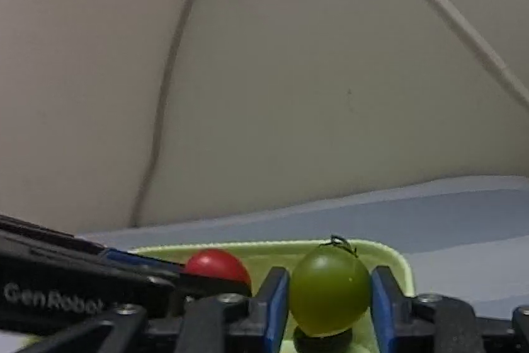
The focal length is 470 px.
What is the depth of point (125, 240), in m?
0.382
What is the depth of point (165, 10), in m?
0.330
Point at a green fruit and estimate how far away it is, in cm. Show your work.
Location: (330, 281)
Edges: (304, 256), (352, 325)
Apparent size = sqrt((352 - 304)^2 + (325 - 256)^2) = 84 px
Actual size: about 2.6 cm
Distance = focal length * actual size / apparent size = 470 * 2.6 / 84 = 14.5 cm
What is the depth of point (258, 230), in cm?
36.1
